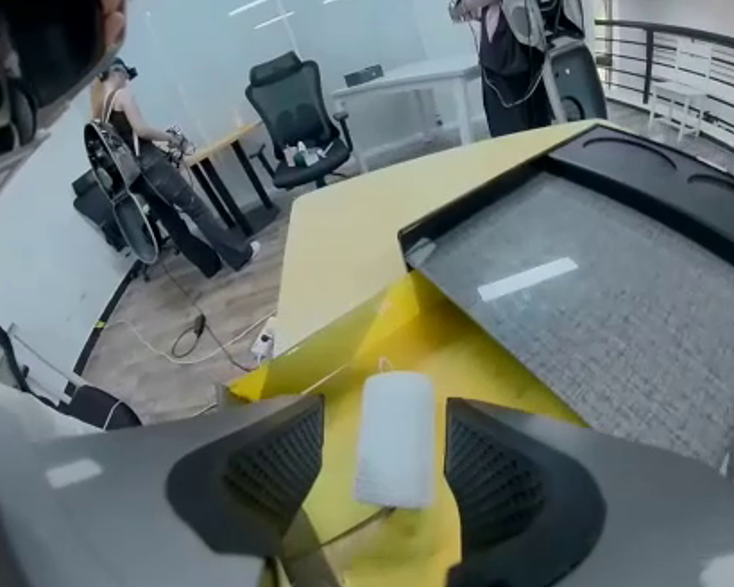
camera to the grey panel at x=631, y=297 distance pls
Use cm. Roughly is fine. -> Roughly 9 cm from the viewpoint.
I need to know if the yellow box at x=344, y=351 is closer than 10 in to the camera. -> Yes.
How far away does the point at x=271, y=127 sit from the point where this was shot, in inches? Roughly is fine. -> Somewhere near 59 in.
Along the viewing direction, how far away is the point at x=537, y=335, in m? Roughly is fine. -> Roughly 0.10 m.
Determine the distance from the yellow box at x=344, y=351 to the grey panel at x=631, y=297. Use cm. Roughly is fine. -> Somewhere around 16 cm.
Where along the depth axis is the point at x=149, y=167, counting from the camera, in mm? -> I'd estimate 1083 mm.
